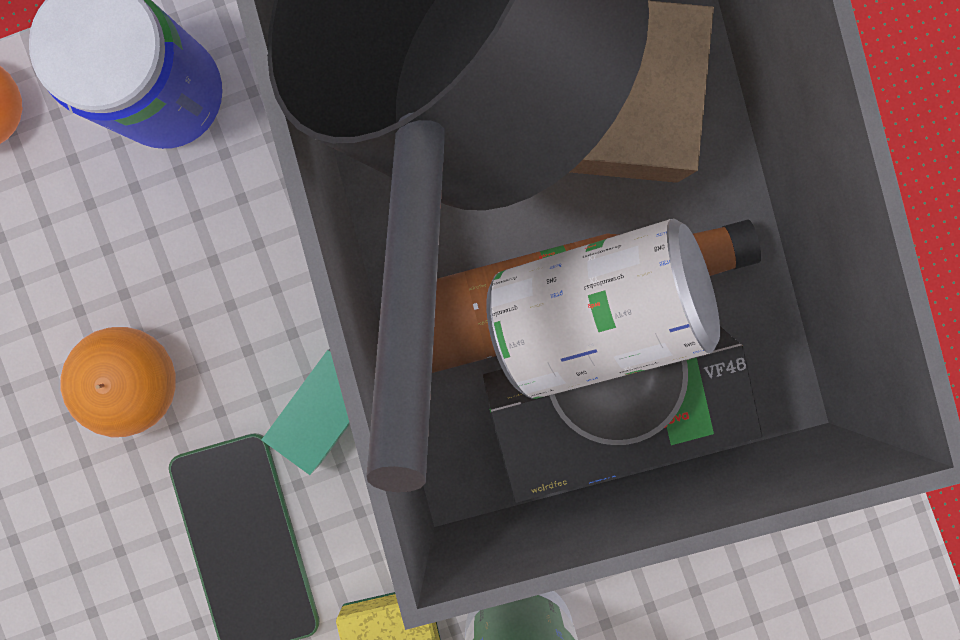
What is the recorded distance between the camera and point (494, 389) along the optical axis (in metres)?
0.76

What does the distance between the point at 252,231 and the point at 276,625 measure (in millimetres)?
273

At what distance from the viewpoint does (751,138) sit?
2.667ft

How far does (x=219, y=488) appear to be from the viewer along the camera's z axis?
2.665 feet

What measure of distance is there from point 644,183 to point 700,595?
0.949 feet

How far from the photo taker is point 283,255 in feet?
2.68

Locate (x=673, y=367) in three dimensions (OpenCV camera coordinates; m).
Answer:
(0.115, 0.028, 0.698)

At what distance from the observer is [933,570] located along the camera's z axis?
2.693 feet

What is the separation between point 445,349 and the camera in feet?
2.50

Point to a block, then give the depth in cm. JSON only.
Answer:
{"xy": [311, 419], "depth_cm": 77.7}

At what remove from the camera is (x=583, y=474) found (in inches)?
28.63

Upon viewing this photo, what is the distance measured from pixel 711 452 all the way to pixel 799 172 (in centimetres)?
20.6

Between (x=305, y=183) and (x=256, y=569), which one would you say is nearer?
(x=305, y=183)

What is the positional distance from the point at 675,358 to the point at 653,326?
0.094 ft

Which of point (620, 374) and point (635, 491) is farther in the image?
point (635, 491)

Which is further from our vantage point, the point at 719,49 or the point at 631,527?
the point at 719,49

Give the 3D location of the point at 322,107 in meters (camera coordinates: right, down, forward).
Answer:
(-0.081, -0.110, 0.608)

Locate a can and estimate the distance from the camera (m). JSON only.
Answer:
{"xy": [603, 310], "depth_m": 0.606}

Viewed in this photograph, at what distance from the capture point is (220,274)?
818mm
